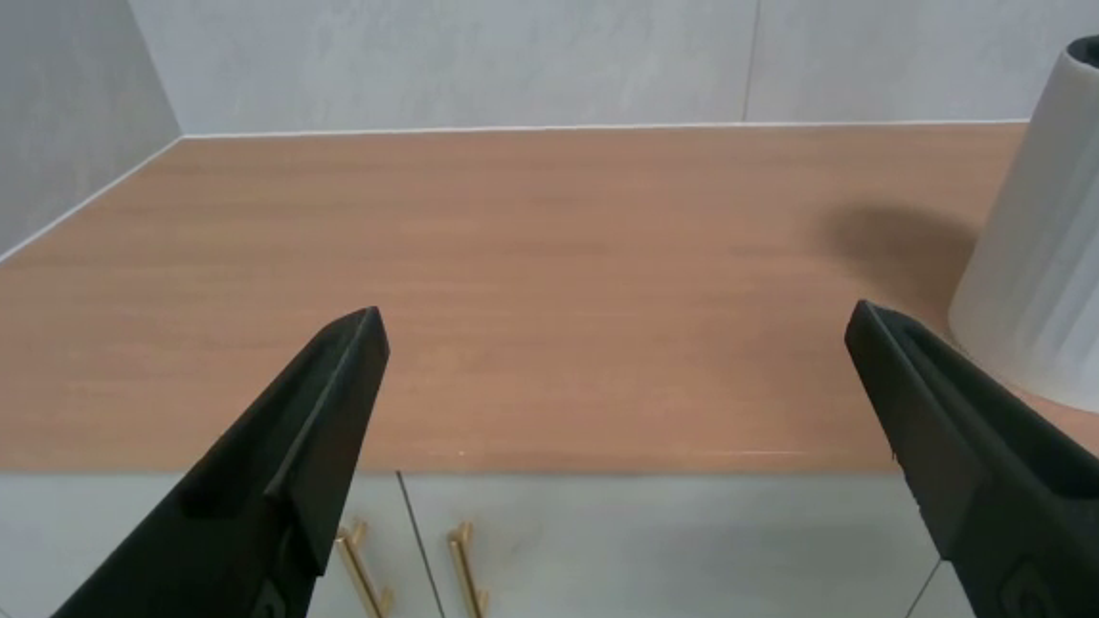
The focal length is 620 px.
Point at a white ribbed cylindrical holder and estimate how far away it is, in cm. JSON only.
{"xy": [1071, 295], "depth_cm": 38.0}
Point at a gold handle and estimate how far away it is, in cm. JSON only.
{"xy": [458, 536], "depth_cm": 44.6}
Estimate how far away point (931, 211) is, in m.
0.645
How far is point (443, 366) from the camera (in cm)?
45.5
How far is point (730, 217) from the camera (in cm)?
63.8
